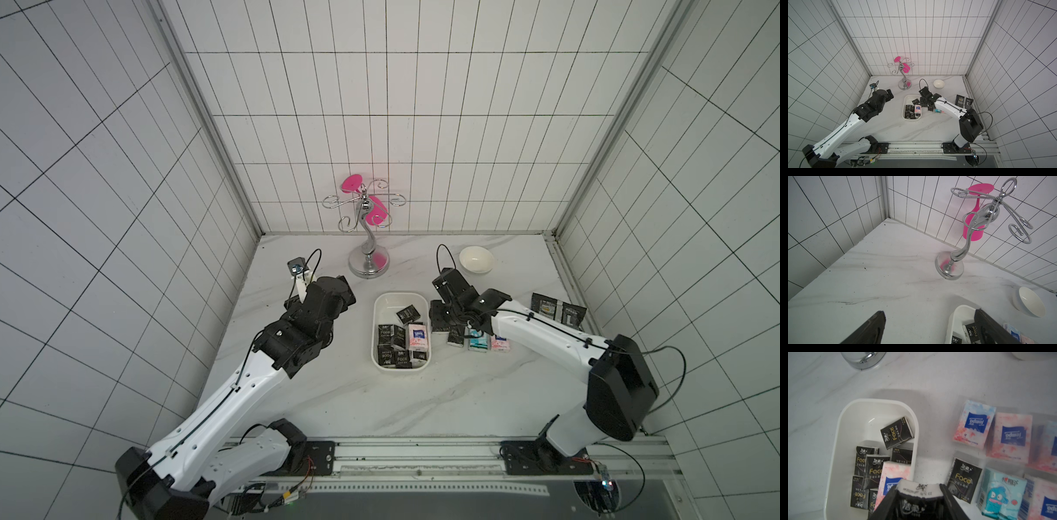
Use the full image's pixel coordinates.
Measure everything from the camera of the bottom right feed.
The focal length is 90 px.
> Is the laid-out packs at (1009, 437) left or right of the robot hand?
right
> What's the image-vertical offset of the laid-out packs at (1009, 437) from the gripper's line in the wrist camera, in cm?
1.6 centimeters up
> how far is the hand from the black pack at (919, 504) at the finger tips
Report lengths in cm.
roughly 2.9 centimeters
